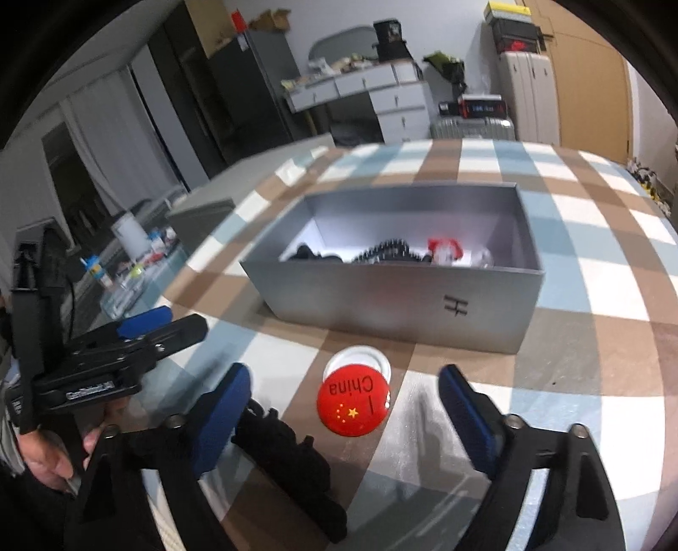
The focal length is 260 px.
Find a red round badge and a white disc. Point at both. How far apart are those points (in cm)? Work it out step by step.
Red round badge: pixel (354, 402), depth ≈ 13.4 cm
White disc: pixel (359, 358), depth ≈ 16.0 cm
Difference in the image plane ≈ 1.9 cm
Depth difference = 16.0 − 13.4 = 2.6 cm
Distance = √(difference in the image plane² + depth difference²) = √(1.9² + 2.6²) = 3.2 cm
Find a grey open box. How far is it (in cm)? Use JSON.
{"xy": [393, 305], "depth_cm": 14.0}
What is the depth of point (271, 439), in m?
0.123
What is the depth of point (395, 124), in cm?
139.2
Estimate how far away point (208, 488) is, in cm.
11.8
